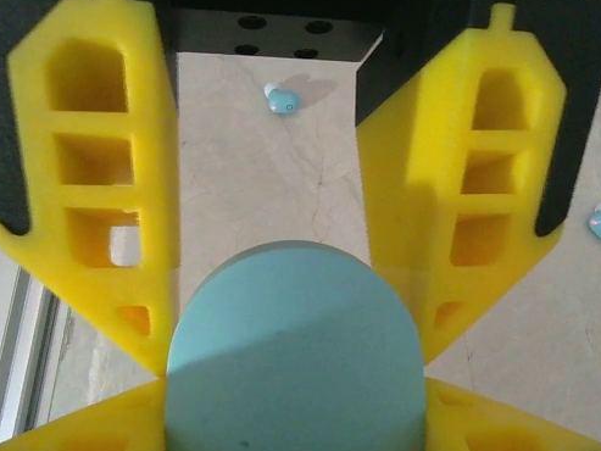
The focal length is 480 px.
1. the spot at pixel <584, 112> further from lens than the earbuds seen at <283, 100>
no
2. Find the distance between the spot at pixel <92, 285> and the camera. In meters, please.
Maybe 0.074 meters.
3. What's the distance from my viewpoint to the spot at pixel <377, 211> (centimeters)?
Roughly 10.9 centimeters from the viewpoint.
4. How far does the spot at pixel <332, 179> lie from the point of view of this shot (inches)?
I'd say 13.0 inches.
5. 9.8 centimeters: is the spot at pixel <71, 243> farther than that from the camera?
no
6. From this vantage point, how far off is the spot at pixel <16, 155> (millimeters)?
Estimated at 66 millimeters.
